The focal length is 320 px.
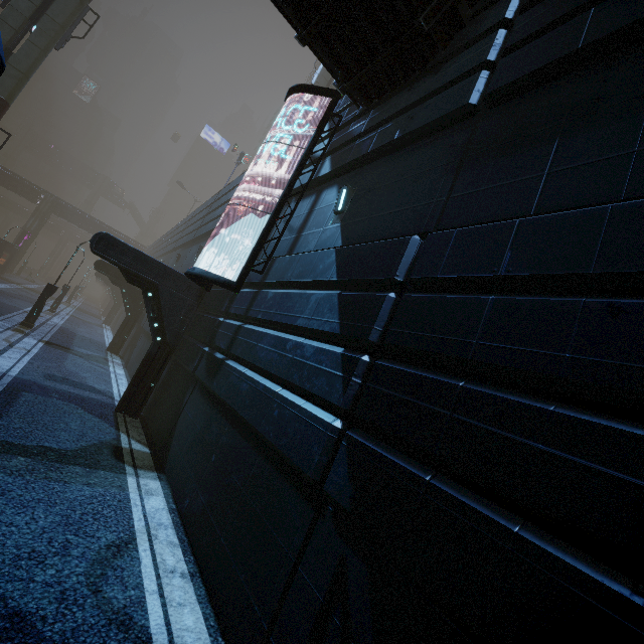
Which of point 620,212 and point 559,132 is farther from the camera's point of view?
point 559,132

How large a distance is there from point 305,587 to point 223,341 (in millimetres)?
5655

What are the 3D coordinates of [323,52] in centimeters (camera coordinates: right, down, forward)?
(3, -607, 726)

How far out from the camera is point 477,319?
327 cm

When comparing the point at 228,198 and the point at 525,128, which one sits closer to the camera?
the point at 525,128

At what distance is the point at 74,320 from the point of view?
90.2 feet

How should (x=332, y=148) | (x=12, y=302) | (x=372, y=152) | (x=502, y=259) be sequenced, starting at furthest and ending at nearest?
(x=12, y=302) → (x=332, y=148) → (x=372, y=152) → (x=502, y=259)

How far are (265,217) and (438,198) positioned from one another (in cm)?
749

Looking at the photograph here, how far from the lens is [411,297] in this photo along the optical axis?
4.08 metres

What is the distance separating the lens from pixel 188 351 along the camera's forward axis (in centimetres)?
991

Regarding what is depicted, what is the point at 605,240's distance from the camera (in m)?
2.73

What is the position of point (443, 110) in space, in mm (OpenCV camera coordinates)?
(2077, -3628, 5516)

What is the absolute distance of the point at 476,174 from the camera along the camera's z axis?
14.9 feet

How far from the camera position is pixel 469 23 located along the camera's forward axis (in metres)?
6.23

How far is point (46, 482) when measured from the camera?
5.55m

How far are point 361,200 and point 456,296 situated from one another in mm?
3820

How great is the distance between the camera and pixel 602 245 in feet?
8.96

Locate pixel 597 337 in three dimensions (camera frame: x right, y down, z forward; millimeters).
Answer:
(2105, 119, 2463)

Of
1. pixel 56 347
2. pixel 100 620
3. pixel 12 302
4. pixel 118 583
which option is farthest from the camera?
pixel 12 302

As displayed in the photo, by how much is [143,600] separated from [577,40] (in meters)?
8.94

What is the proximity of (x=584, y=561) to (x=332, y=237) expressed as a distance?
19.7 ft

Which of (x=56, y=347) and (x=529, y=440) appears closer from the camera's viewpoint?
(x=529, y=440)

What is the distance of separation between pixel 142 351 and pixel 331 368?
1500cm
